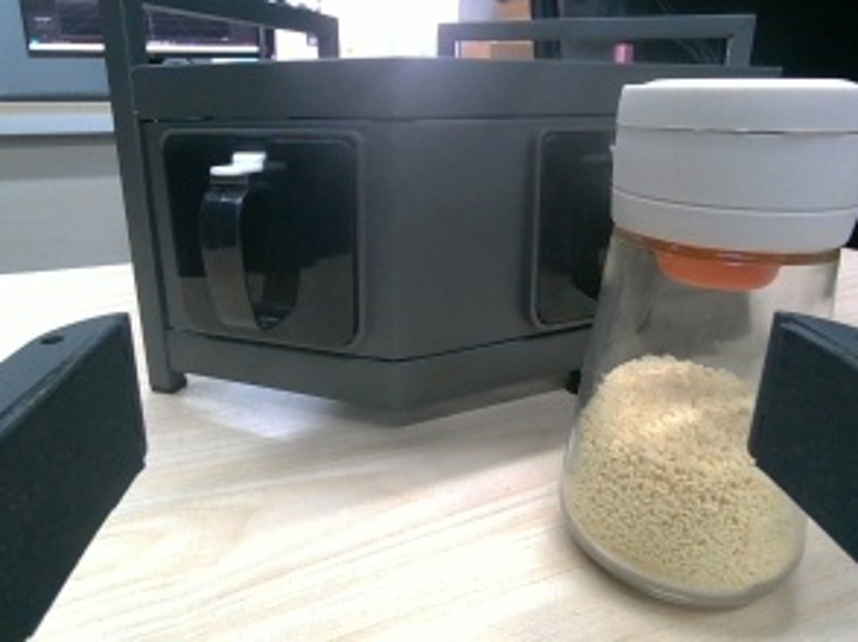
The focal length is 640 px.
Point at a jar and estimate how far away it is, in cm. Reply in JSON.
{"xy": [745, 153], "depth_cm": 13.3}
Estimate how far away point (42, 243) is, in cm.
150.7
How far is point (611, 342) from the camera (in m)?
0.166
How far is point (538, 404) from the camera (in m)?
0.279
